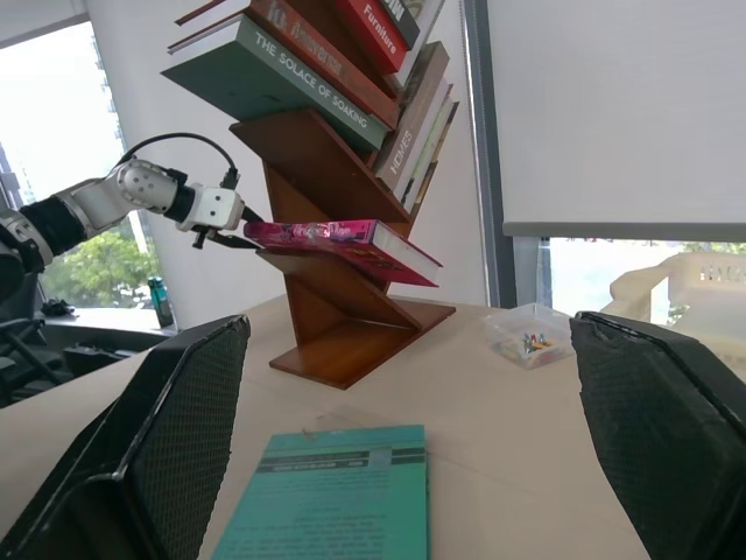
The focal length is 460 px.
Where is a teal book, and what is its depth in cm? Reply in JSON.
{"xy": [330, 495], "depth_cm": 39.4}
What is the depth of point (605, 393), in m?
0.09
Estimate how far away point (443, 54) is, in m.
0.68
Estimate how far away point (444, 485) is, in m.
0.41
